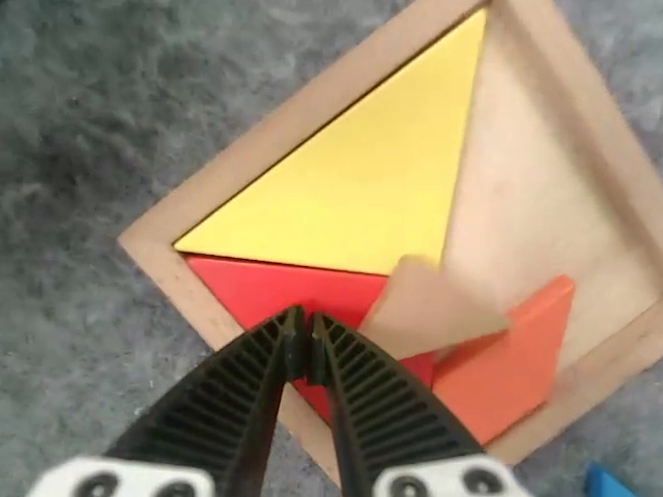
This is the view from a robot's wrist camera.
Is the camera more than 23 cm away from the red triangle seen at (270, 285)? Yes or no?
no

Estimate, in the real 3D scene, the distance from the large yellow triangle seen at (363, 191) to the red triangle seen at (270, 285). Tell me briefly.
Close to 4 cm.

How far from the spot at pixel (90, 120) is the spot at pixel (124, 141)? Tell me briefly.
Best guess: 1 cm.

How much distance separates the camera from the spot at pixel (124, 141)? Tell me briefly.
About 12 cm from the camera.

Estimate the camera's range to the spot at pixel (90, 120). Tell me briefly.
About 12 cm.

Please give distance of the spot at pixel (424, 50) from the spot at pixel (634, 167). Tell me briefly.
7 cm

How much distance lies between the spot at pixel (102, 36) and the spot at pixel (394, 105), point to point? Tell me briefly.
8 cm or so.

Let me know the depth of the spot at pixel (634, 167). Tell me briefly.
Approximately 13 cm.

